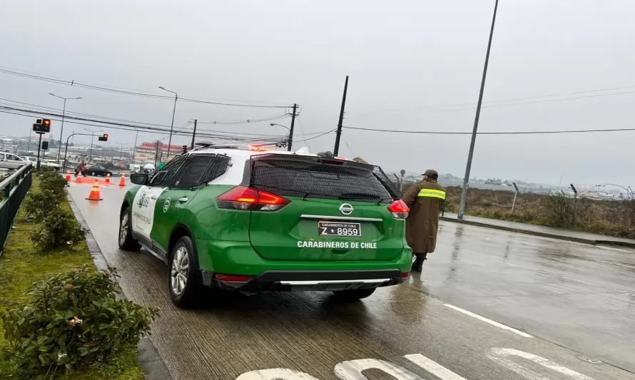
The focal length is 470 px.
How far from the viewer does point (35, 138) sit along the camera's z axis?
77.1 metres

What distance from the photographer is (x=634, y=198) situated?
18797 millimetres

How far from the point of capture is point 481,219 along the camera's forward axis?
24.0m

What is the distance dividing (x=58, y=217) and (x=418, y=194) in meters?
5.44

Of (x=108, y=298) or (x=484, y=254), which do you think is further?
(x=484, y=254)

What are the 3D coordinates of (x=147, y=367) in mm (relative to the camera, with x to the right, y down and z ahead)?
(-1199, 1252, 3287)

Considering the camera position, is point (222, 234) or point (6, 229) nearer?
point (222, 234)

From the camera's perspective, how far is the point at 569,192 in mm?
20375

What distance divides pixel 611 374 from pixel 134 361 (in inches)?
151

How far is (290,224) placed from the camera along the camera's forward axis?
4.11 meters

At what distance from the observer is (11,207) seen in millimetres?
7195

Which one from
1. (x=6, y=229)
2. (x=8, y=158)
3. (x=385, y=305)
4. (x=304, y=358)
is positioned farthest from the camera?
(x=8, y=158)

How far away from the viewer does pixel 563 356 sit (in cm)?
427

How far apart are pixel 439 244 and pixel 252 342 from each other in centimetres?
906

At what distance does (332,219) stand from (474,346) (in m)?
1.78

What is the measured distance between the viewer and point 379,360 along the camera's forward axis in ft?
12.4

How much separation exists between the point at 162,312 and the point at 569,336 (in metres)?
4.24

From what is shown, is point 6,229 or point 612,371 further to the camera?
point 6,229

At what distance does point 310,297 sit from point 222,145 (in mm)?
2170

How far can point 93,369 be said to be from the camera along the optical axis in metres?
3.04

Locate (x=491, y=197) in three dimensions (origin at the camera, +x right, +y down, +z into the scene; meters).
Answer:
(17.86, 0.73, 47.75)

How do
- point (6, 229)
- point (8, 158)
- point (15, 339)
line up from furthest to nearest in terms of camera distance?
point (8, 158) → point (6, 229) → point (15, 339)

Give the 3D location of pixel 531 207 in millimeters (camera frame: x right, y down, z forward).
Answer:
(11748, 938, 25562)
